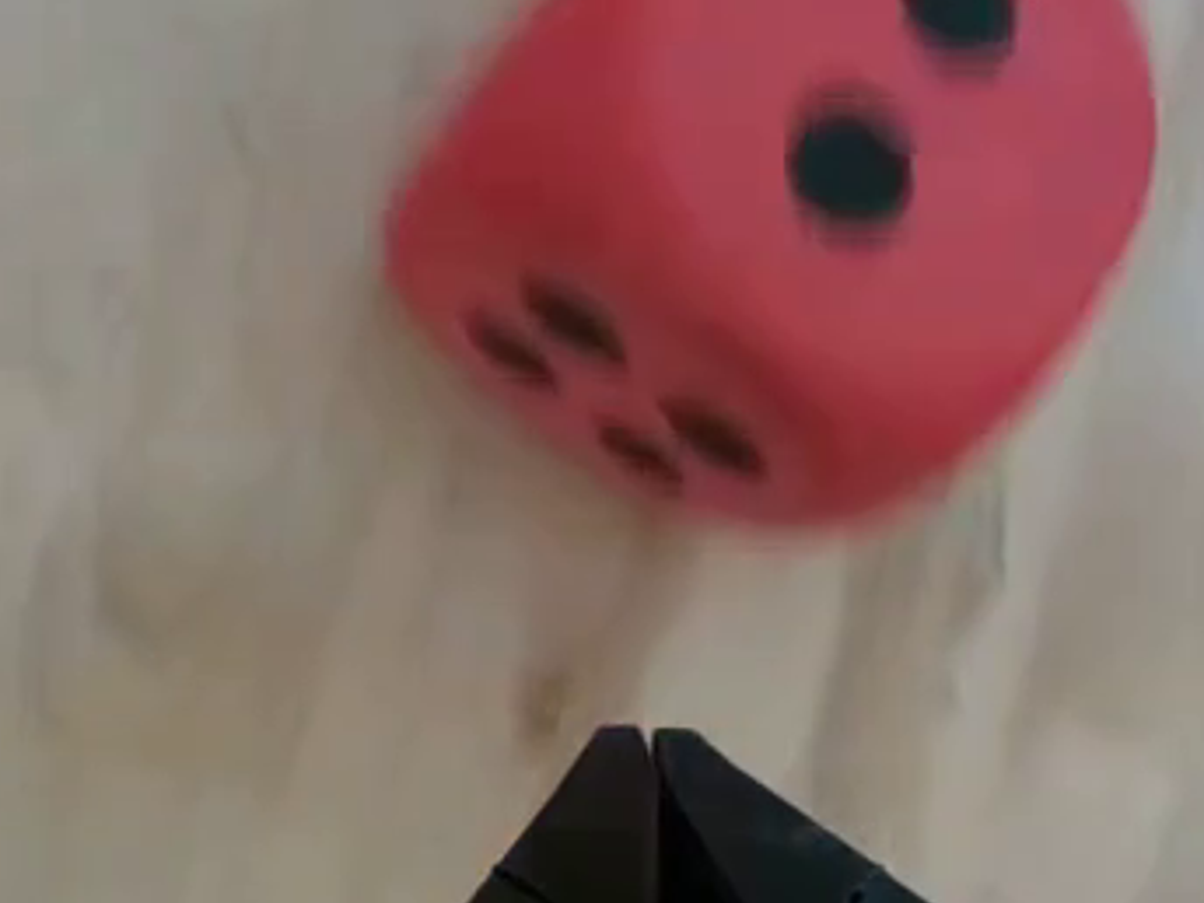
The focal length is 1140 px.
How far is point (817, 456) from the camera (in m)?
0.138
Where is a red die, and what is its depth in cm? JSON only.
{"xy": [778, 190], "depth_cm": 12.4}
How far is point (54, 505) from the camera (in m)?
0.175
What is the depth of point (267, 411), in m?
0.185
